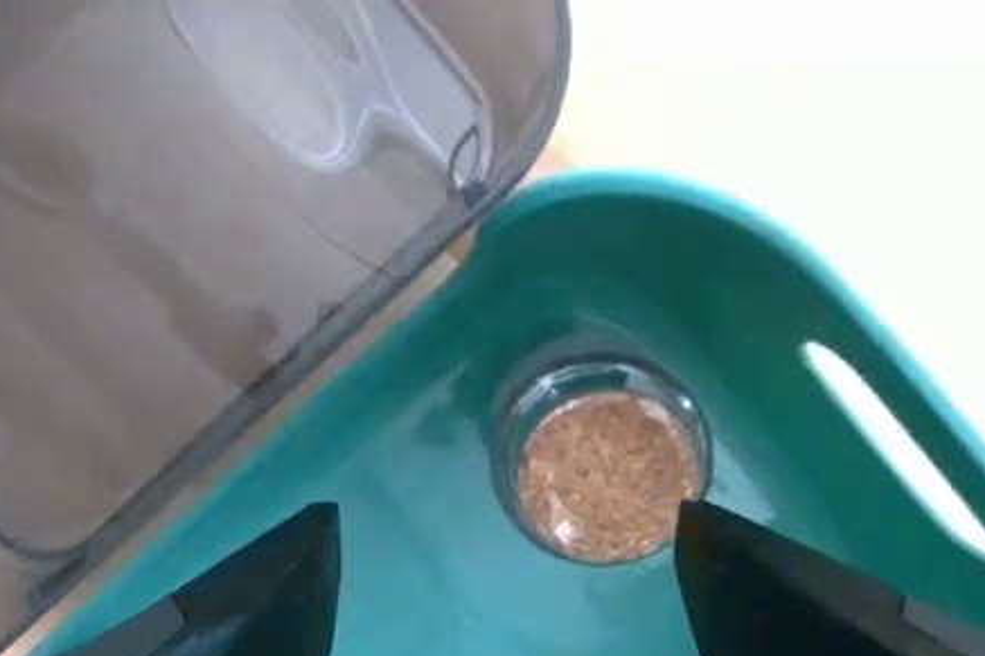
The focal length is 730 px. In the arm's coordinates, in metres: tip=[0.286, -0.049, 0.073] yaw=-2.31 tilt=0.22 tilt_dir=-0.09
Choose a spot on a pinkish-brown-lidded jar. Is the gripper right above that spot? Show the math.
Pinkish-brown-lidded jar: at (602, 476)
Going straight down, the gripper lands at: (522, 499)
Gap right in the picture ≈ 0.013 m
Gap up in the picture ≈ 0.004 m
Picture right, in the arm's axes = (cos(yaw), sin(yaw)) = (cos(-2.31), sin(-2.31)) = (-0.674, -0.739)
Picture up, in the arm's axes = (-sin(yaw), cos(yaw)) = (0.739, -0.674)
Move = gap right * picture right + gap up * picture up = 0.013 * (-0.674, -0.739) + 0.004 * (0.739, -0.674) = (-0.006, -0.012) m
Target = tip + move = (0.286, -0.049) + (-0.006, -0.012) = (0.280, -0.061) m
Length of the move = sqrt((-0.006)^2 + (-0.012)^2) = 0.013 m
Lined up (within 0.02 m)? 0.013 < 0.02, so yes
